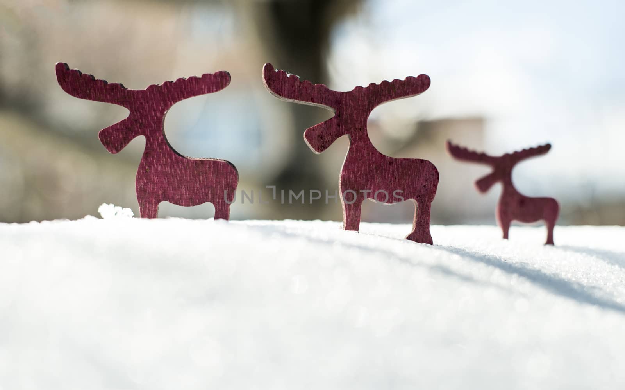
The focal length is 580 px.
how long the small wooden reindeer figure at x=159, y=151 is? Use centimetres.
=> Best guess, 6 centimetres.
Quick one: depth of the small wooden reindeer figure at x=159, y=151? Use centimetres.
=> Estimated at 17 centimetres.
